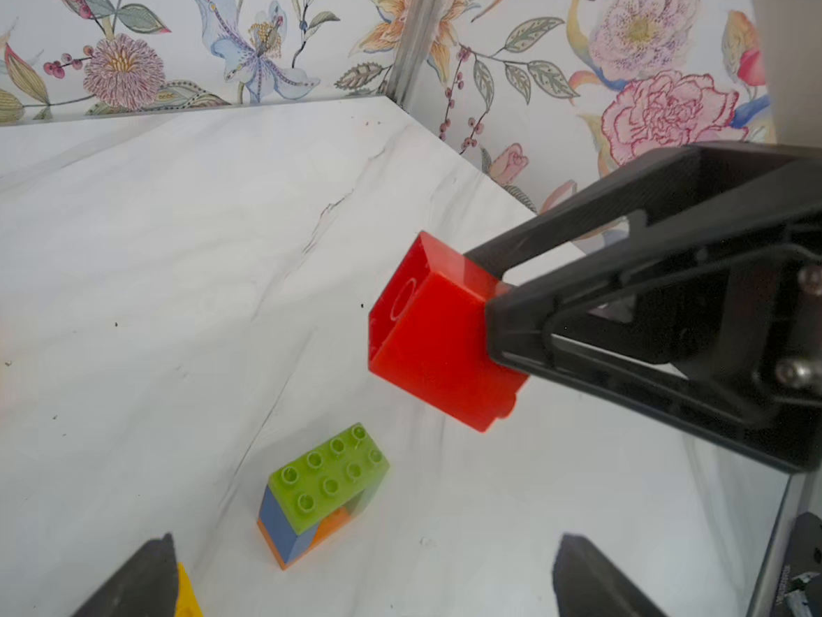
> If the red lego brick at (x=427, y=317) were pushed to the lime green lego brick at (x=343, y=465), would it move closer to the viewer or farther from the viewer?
farther
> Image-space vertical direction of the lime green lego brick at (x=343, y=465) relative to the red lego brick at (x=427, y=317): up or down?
down
